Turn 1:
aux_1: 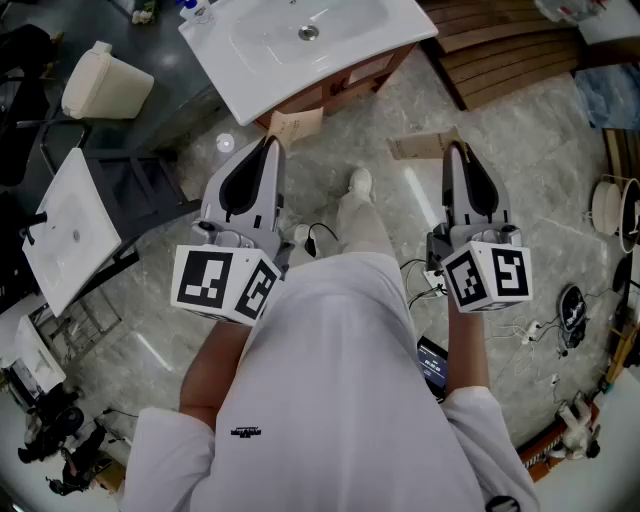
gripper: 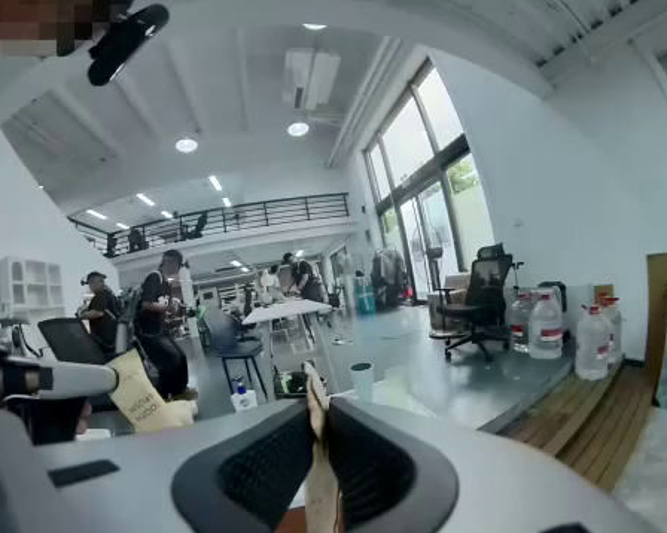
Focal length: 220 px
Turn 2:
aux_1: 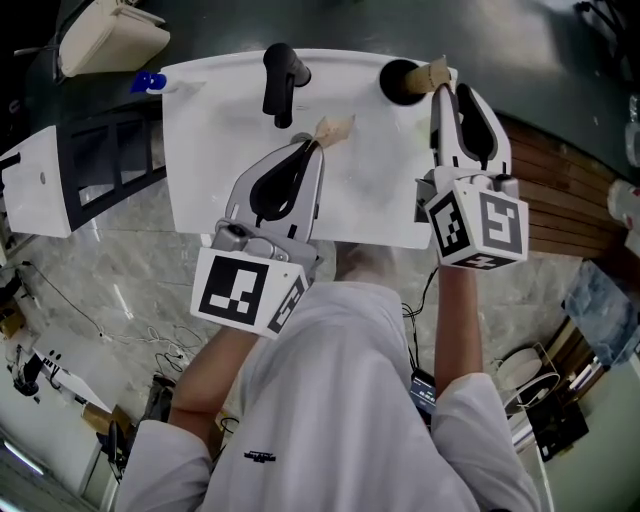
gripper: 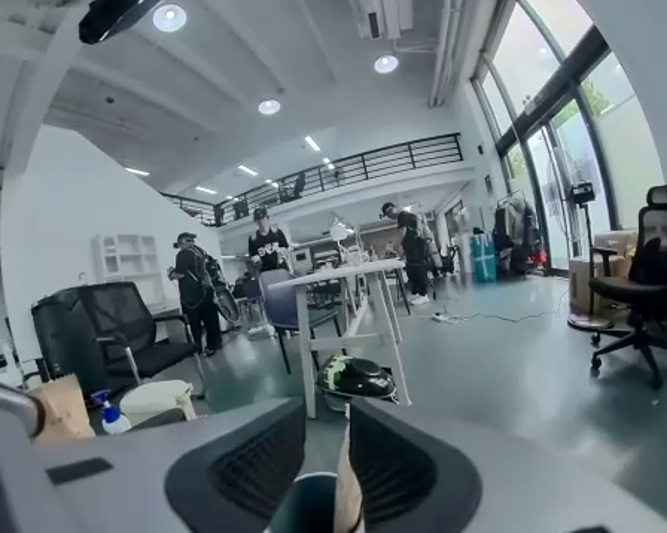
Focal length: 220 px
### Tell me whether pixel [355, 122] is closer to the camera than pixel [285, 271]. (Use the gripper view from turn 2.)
no

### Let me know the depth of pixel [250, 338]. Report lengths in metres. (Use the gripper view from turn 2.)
From where the picture was taken, pixel [250, 338] is about 2.86 m away.

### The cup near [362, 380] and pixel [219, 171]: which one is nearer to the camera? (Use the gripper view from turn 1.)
Of the cup near [362, 380] and pixel [219, 171], the shallower in depth is the cup near [362, 380].

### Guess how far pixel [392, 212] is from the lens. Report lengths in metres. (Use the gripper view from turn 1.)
The estimated depth of pixel [392, 212] from the camera is 5.34 m.

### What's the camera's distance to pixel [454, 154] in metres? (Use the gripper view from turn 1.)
The distance between the camera and pixel [454, 154] comes out to 3.15 m.

